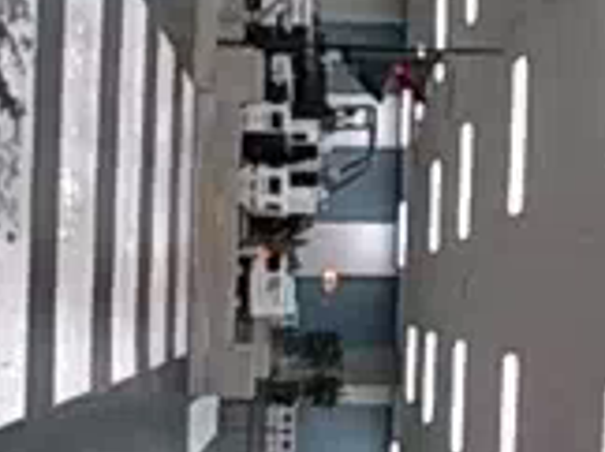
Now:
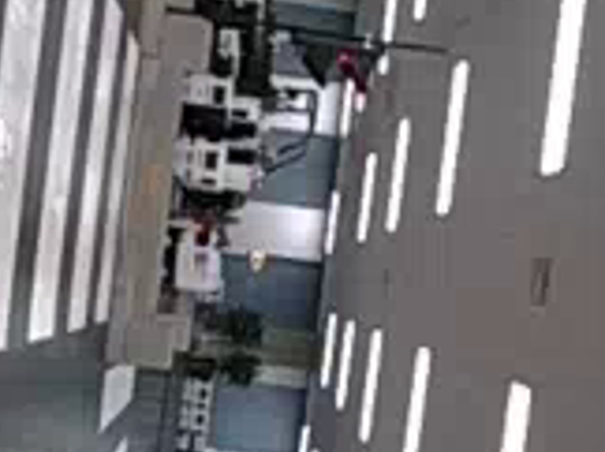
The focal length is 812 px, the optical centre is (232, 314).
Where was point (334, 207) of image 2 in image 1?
[402, 219]
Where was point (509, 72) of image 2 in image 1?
[572, 64]
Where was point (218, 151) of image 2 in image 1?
[280, 176]
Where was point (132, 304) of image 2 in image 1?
[209, 336]
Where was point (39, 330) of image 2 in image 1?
[121, 370]
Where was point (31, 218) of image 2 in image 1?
[105, 261]
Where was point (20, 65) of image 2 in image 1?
[82, 114]
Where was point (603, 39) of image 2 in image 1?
out of view
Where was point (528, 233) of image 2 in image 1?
out of view
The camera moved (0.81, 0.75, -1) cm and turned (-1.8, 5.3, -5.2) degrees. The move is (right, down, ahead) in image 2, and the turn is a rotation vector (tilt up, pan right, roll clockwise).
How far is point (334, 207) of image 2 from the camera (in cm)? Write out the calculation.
Match in image 1: (402, 219)
Lens distortion: small
Without the rotation = (402, 219) rotated by (1.8, -5.3, 5.2) degrees = (334, 207)
Disparity in x = 334 - 334 = 0 px, too small to triangulate
Estimated depth ≈ 1292.1 cm
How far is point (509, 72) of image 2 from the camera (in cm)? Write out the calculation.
Match in image 1: (572, 64)
Lens distortion: small
Without the rotation = (572, 64) rotated by (1.8, -5.3, 5.2) degrees = (511, 73)
Disparity in x = 511 - 509 = 2 px, too small to triangulate
Estimated depth ≈ 552.2 cm
